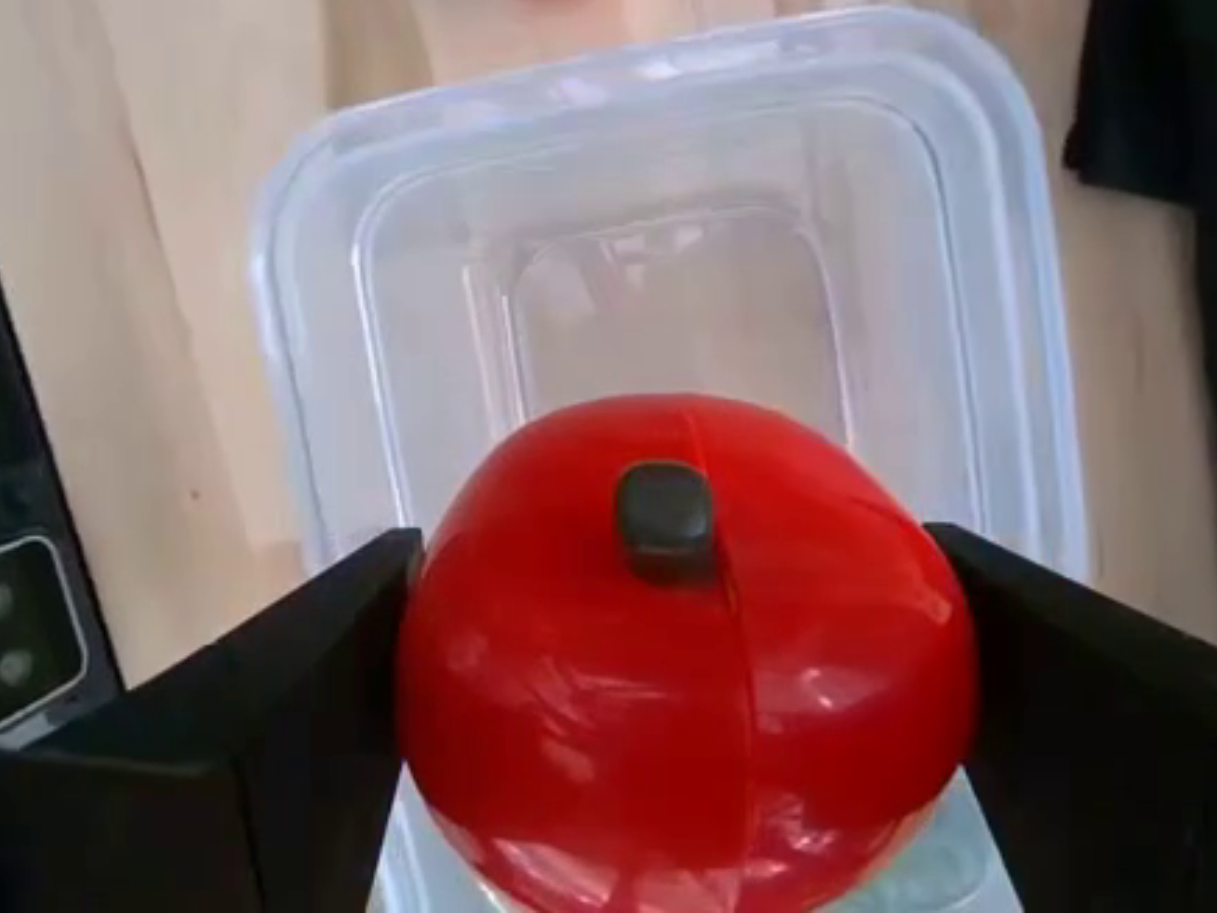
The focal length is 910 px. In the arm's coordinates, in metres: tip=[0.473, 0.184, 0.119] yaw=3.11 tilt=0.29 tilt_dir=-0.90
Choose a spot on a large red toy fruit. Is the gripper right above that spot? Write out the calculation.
Large red toy fruit: pixel (685, 657)
Going straight down, the gripper lands at: (681, 567)
Gap right in the picture ~ 0.003 m
Gap up in the picture ~ 0.003 m
Picture right, in the arm's axes = (cos(yaw), sin(yaw)) = (cos(3.11), sin(3.11)) = (-1.000, 0.032)
Picture up, in the arm's axes = (-sin(yaw), cos(yaw)) = (-0.032, -1.000)
Move = gap right * picture right + gap up * picture up = 0.003 * (-1.000, 0.032) + 0.003 * (-0.032, -1.000) = (-0.003, -0.003) m
New position = tip + move = (0.473, 0.184) + (-0.003, -0.003) = (0.470, 0.181) m
Length of the move = sqrt((-0.003)**2 + (-0.003)**2) = 0.004 m
Lined up (within 0.02 m)? 0.004 < 0.02, so yes
